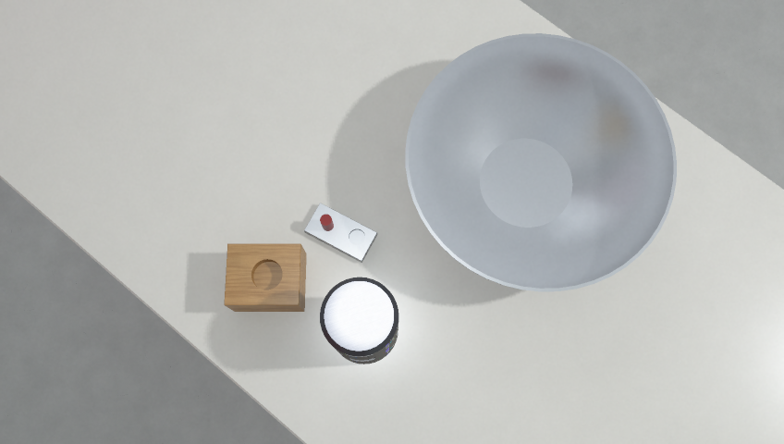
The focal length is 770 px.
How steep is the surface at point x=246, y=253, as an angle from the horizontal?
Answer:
0°.
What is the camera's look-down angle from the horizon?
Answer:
76°.
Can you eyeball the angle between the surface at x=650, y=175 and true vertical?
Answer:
36°.
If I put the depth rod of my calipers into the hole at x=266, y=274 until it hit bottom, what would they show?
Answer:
1.2 centimeters.
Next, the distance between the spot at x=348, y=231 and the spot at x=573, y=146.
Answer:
24.7 centimeters.
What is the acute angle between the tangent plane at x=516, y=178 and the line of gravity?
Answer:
90°.
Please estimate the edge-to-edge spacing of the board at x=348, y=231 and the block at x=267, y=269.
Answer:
1.8 centimeters.
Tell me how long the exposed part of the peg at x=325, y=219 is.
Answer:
2.4 centimeters.
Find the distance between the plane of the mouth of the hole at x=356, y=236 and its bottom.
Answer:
0.5 centimeters.
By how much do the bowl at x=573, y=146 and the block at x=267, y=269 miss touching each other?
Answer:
11.5 centimeters.
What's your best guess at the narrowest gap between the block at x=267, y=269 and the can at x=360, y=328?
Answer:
2.9 centimeters.
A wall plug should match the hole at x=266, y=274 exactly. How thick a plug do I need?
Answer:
2.9 centimeters.
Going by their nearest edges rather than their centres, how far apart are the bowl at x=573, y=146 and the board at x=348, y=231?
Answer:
6.5 centimeters.
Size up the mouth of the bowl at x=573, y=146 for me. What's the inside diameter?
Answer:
24.4 centimeters.
